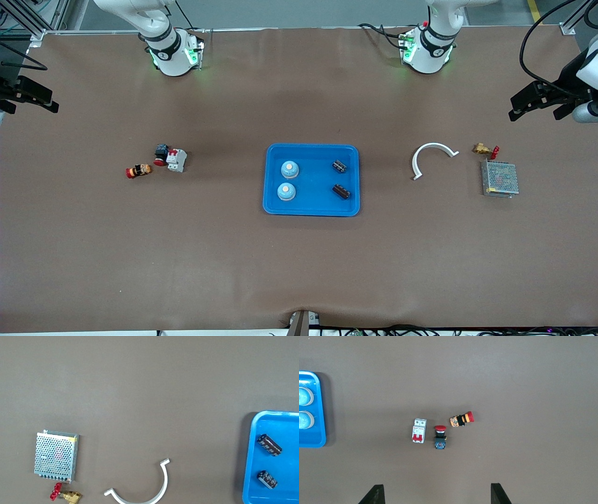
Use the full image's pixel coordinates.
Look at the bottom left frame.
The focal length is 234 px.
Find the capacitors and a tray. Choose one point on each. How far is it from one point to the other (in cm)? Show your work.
Capacitors: pixel (267, 479), depth ~ 61.5 cm
Tray: pixel (248, 460), depth ~ 60.6 cm
Offset across the image ~ 7.4 cm
Depth offset = 61.5 - 60.6 = 0.9 cm
Straight-line distance = sqrt(offset across the image**2 + depth offset**2) = sqrt(7.4**2 + 0.9**2) = 7.5 cm
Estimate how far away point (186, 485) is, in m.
0.648
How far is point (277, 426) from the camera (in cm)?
62.3
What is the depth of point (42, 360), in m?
0.608
